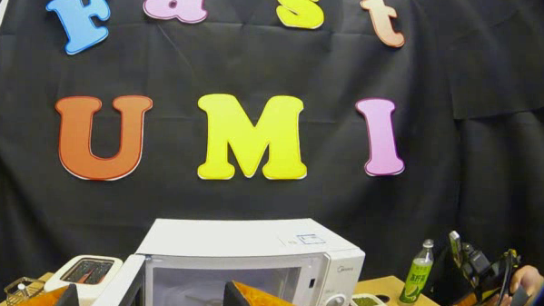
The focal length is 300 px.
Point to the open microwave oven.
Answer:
(236, 277)

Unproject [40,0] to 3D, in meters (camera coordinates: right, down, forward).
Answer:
(-0.758, -0.675, 0.669)

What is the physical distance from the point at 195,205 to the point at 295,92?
19.94 inches

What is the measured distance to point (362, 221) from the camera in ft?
2.979

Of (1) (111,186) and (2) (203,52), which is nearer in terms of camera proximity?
(1) (111,186)

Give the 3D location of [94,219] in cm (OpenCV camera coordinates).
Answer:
(-49.2, 22.1, 69.3)

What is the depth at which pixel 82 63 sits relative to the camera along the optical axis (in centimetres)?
73.0

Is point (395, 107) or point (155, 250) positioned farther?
point (395, 107)

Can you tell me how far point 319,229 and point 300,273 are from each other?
18.6cm

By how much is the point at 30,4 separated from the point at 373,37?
1.279 metres

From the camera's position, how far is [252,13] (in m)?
0.913

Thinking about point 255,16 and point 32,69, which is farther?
point 255,16

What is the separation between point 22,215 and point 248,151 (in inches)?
29.30

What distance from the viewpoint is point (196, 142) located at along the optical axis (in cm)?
82.0

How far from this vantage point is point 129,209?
731 millimetres

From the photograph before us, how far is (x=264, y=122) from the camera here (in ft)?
2.898

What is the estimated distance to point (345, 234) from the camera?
89.5 centimetres

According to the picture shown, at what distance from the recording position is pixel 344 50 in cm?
96.0
